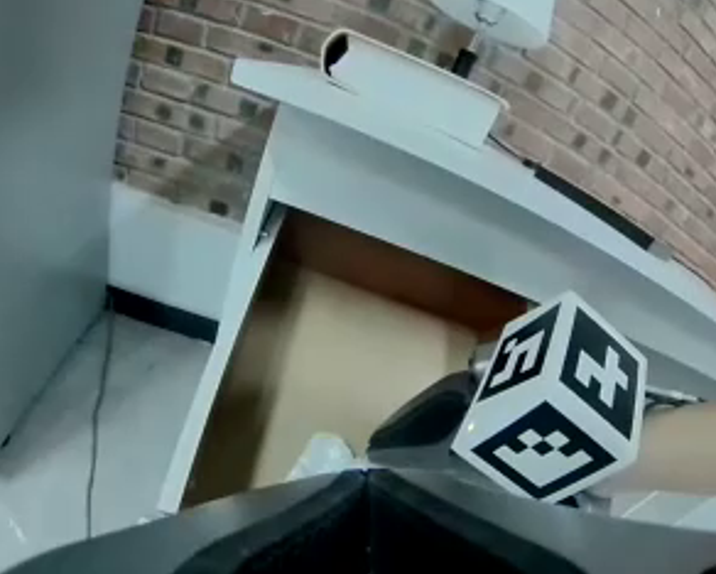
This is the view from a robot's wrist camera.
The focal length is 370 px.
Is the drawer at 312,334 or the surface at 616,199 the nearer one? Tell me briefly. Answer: The drawer at 312,334, by the look of it.
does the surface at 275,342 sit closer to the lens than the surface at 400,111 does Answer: No
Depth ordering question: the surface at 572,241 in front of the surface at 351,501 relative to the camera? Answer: No
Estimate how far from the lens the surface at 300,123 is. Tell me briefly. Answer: It's 24.5 centimeters away.
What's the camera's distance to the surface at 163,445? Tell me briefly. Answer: I'd say 68.2 centimeters.
